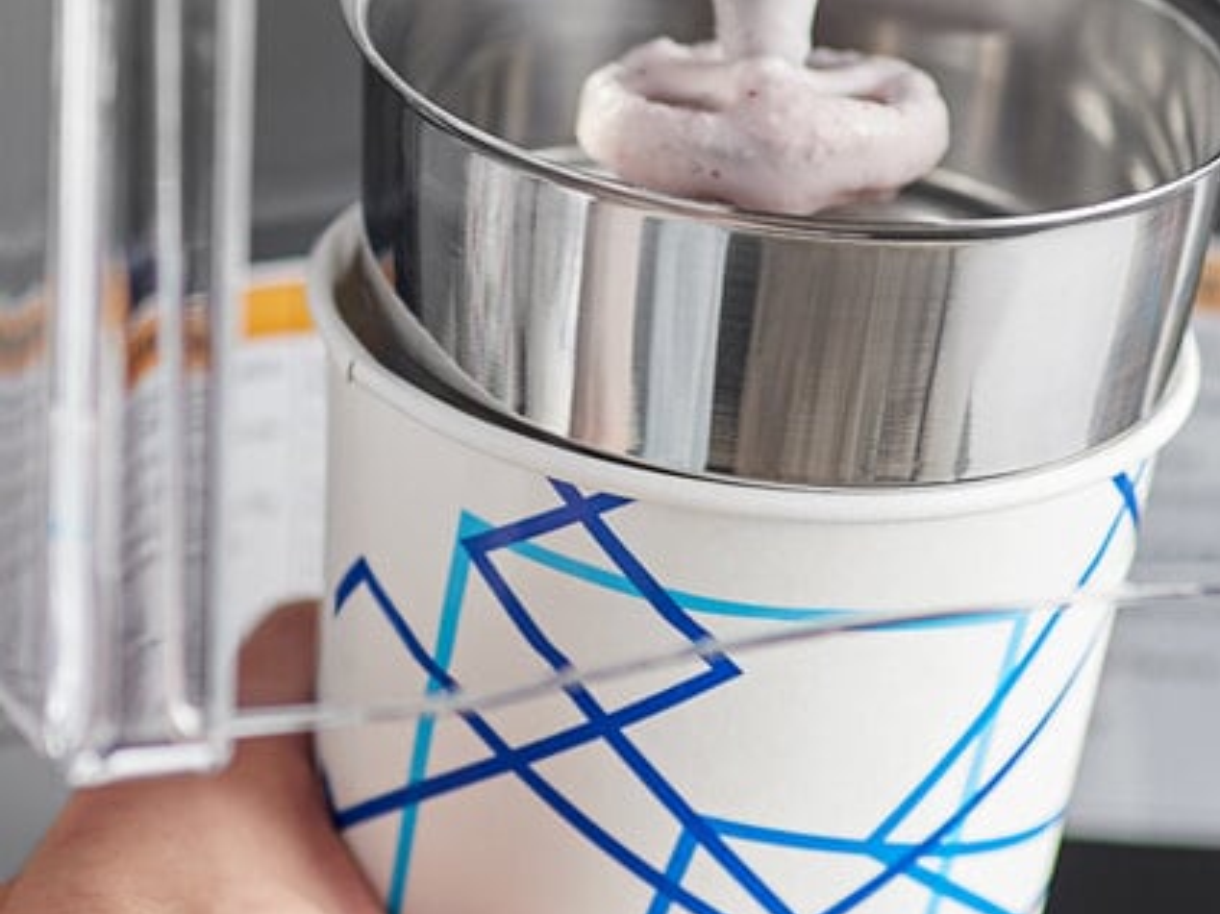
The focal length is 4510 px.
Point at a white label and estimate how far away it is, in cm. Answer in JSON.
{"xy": [1218, 526], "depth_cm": 57.0}
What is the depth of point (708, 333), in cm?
43.7
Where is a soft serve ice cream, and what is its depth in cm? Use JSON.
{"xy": [762, 64], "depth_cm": 46.3}
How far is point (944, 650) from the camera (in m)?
0.46
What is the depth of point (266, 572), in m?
0.50
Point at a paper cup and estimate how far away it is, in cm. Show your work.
Pixel: (710, 748)
Opposite edges: (330, 627), (1065, 791)
Span in pixels = √((1065 − 330)² + (791 − 627)²) = 753 px
Actual span ≈ 7.7 cm
Distance from the camera = focal length × actual span ÷ span in pixels = 4510 × 7.7 ÷ 753 = 46.1 cm
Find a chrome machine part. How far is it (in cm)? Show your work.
Pixel: (794, 301)
Opposite edges: (370, 136), (1209, 223)
Span in pixels = √((1209 − 370)² + (223 − 136)²) = 843 px
Actual span ≈ 8.5 cm
Distance from the camera = focal length × actual span ÷ span in pixels = 4510 × 8.5 ÷ 843 = 45.5 cm
